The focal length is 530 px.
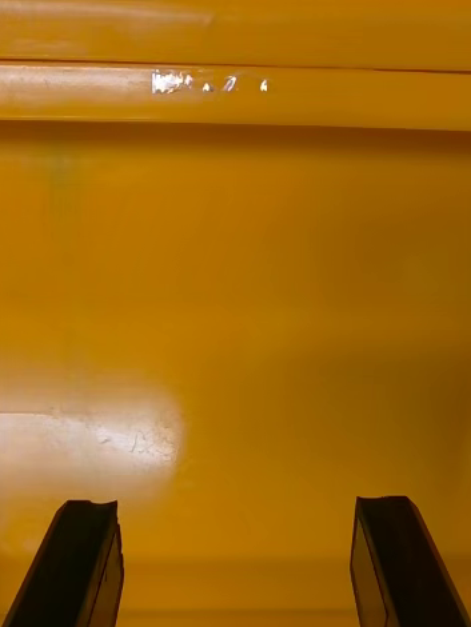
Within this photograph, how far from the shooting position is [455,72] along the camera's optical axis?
5.31 inches

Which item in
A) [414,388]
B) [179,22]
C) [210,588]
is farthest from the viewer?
[210,588]

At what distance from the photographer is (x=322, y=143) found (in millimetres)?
203

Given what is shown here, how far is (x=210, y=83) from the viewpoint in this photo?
136 mm

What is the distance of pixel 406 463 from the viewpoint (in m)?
0.267

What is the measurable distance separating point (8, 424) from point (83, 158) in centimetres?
13.4

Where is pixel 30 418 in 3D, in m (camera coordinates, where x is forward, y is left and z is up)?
(0.254, 0.097, -0.049)

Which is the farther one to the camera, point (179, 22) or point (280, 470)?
point (280, 470)

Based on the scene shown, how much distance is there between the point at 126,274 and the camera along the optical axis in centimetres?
22.5

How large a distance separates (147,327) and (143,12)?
13.6 cm

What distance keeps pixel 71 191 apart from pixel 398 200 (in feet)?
0.439

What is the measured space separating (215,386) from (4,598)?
17.9 cm

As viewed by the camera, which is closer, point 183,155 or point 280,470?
point 183,155

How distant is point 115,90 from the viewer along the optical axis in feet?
0.447

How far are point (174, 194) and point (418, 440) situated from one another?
168 millimetres

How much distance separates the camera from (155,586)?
11.78 inches

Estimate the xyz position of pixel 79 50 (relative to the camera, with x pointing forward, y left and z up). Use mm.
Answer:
(132, 41, 69)

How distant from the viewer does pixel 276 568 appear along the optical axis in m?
0.295

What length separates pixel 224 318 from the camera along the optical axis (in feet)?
0.767

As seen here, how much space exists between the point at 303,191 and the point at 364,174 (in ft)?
0.084

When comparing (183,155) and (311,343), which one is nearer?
(183,155)

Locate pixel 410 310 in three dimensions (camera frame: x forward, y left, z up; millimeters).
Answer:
(233, -78, 2)

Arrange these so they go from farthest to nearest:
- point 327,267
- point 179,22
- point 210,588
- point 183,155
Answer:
point 210,588, point 327,267, point 183,155, point 179,22
